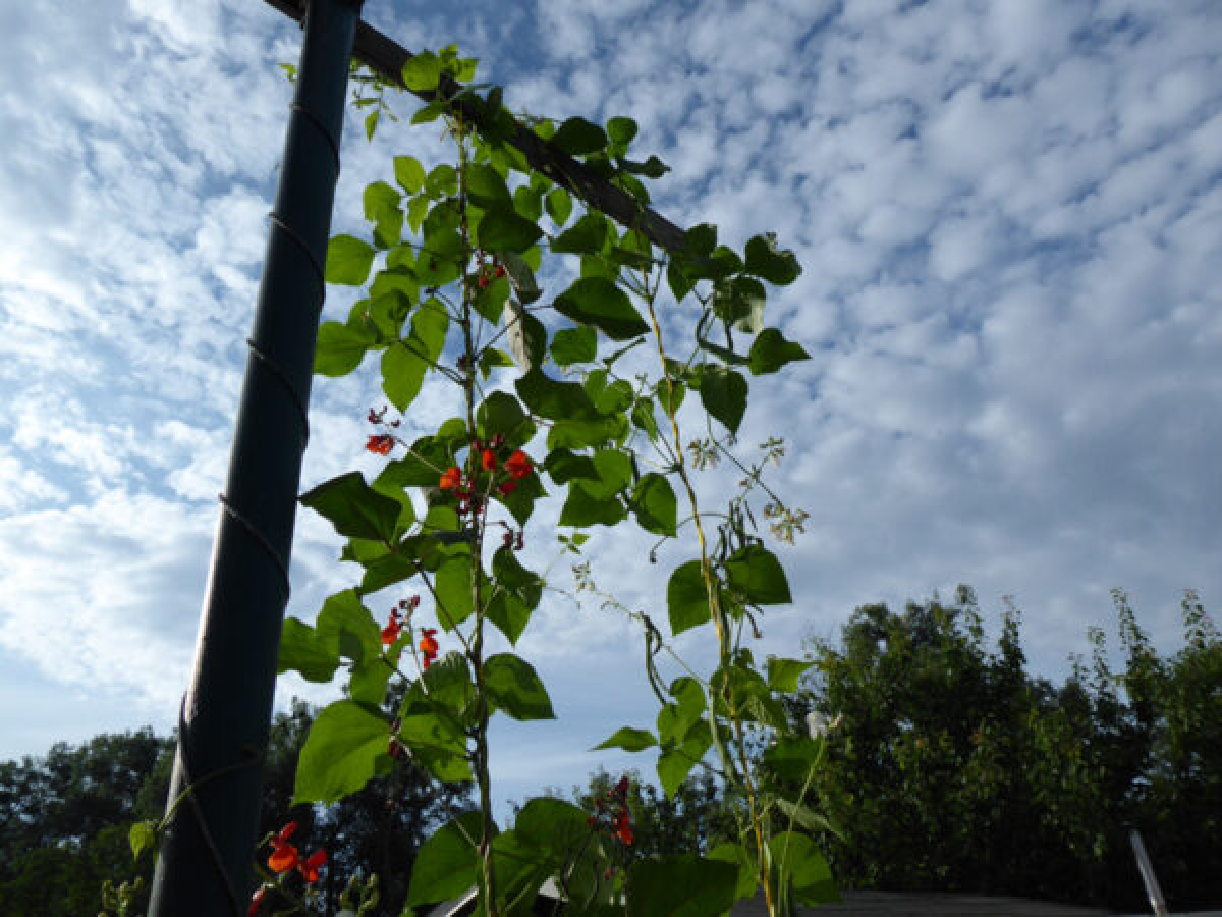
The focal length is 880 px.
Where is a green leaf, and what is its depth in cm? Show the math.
Position in the image: (341, 752)
Edges: (298, 803), (369, 710)
Span in pixels = √((369 - 298)² + (803 - 710)²) = 117 px
Physical span ≈ 10.1 cm
Depth = focal length · physical span / span in pixels = 880 · 10.1 / 117 = 76.0 cm
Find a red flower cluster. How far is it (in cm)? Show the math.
Position in the image: (491, 467)
Edges: (442, 490), (526, 455)
Span in pixels = √((526 - 442)² + (490 - 455)²) = 91 px
Physical span ≈ 8.8 cm
Depth = focal length · physical span / span in pixels = 880 · 8.8 / 91 = 85.1 cm
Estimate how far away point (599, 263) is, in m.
1.174
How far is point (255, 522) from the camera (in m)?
0.556
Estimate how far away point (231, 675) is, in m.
0.518
